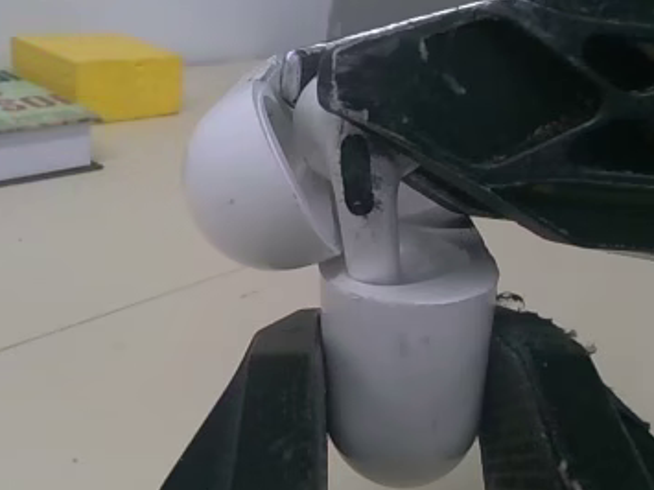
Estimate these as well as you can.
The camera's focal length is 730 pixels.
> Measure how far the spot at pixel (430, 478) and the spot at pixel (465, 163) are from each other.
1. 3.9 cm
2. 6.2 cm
1
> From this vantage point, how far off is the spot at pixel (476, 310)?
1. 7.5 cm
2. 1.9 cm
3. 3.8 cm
1
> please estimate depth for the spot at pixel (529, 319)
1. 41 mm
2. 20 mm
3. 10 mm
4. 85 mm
4
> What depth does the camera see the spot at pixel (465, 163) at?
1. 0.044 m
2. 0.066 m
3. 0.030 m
2
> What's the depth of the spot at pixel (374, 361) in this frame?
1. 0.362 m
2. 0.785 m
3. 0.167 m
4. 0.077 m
4
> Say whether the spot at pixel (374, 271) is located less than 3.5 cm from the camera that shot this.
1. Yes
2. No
2
